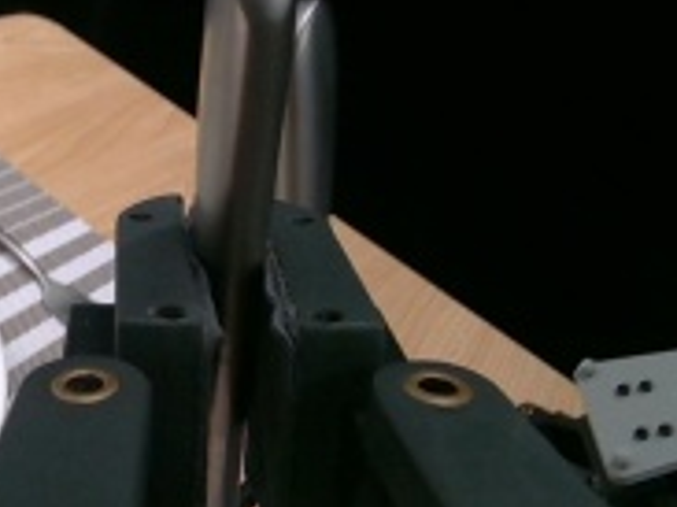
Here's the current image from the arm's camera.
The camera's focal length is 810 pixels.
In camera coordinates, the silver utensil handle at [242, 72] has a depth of 0.084 m.
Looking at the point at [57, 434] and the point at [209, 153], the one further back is the point at [209, 153].
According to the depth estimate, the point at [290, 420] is 0.083 m from the camera.
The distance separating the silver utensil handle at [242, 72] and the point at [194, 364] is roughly 0.031 m.
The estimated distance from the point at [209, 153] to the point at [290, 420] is 0.031 m.
